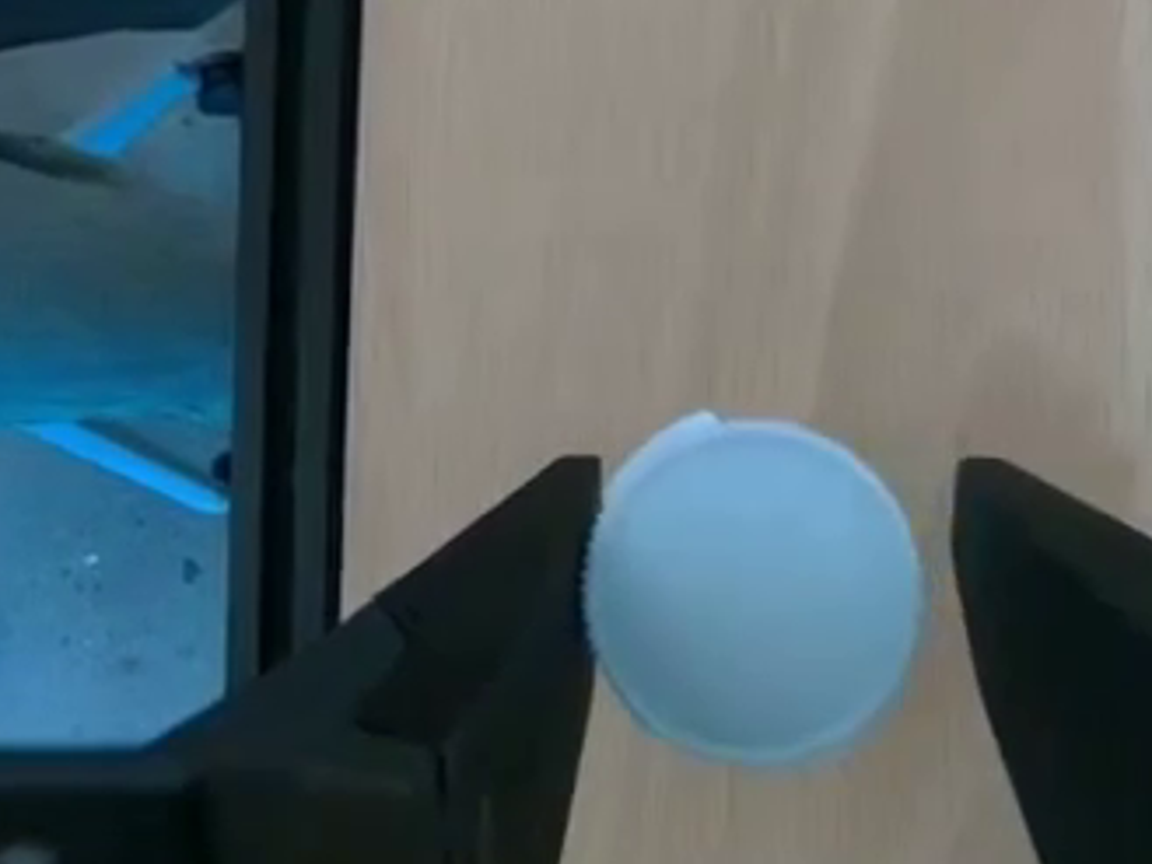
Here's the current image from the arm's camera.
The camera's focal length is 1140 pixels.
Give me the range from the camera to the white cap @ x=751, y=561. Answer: I'd say 8.7 cm.
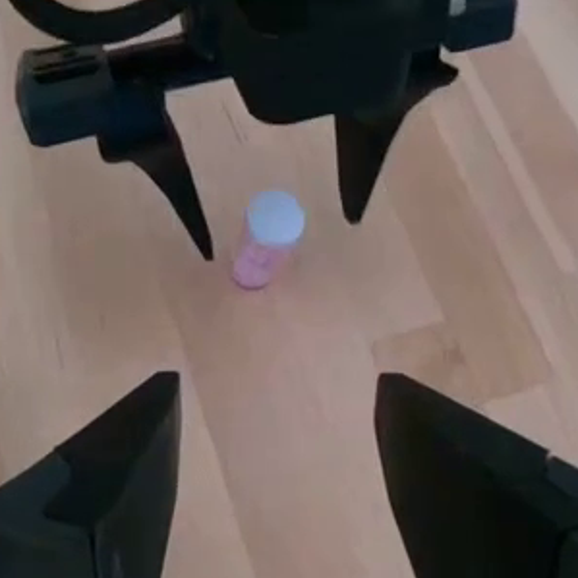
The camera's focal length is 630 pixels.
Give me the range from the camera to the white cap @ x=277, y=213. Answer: I'd say 27.6 cm.
